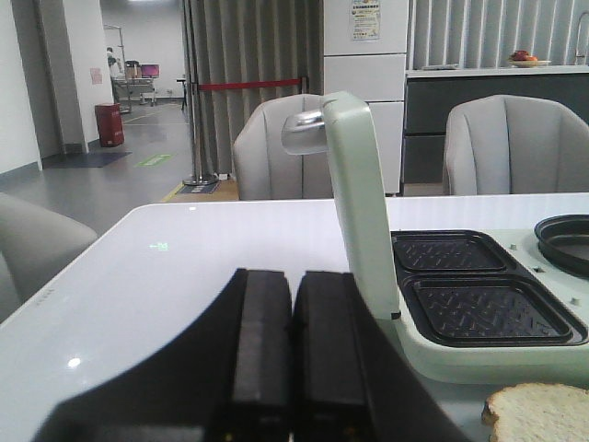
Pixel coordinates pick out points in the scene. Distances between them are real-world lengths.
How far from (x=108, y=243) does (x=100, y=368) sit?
0.355 meters

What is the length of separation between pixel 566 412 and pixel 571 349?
51 millimetres

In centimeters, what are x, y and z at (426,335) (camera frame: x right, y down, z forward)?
(10.9, 11.2, 37.7)

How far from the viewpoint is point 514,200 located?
35.93 inches

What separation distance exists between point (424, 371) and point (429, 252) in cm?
20.0

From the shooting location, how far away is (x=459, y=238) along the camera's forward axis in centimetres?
58.2

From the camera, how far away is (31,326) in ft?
1.702

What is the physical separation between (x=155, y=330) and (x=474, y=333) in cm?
33.2

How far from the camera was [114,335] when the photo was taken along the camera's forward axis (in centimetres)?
49.7

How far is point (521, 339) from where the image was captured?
366 mm

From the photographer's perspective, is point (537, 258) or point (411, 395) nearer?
point (411, 395)

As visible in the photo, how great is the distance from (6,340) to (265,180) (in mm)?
1222

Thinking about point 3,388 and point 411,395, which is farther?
point 3,388

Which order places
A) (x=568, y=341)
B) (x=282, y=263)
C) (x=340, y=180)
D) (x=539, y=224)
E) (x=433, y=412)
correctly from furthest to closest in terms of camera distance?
1. (x=282, y=263)
2. (x=539, y=224)
3. (x=568, y=341)
4. (x=340, y=180)
5. (x=433, y=412)

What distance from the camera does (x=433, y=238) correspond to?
0.582 meters

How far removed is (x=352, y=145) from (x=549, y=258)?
31.8 centimetres

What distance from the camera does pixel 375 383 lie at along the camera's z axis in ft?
0.250

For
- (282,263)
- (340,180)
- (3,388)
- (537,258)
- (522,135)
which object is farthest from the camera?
(522,135)

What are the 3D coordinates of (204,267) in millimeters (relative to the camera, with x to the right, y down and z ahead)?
(-132, 98, 660)

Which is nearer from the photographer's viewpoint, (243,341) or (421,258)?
(243,341)

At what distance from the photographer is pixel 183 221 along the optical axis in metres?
0.862

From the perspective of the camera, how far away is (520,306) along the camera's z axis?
0.423 meters

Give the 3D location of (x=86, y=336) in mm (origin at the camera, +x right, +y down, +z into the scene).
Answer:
(-228, 149, 498)
